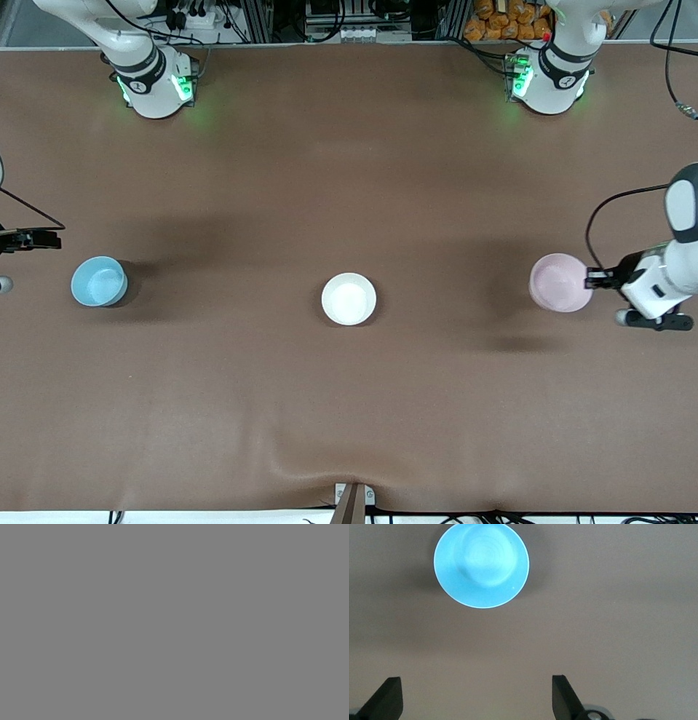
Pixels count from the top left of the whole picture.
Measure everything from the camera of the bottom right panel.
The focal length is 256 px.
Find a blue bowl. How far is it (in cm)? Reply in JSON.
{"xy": [481, 562], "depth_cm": 36.5}
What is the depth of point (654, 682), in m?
0.437
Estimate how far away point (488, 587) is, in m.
0.374
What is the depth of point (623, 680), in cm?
43.9
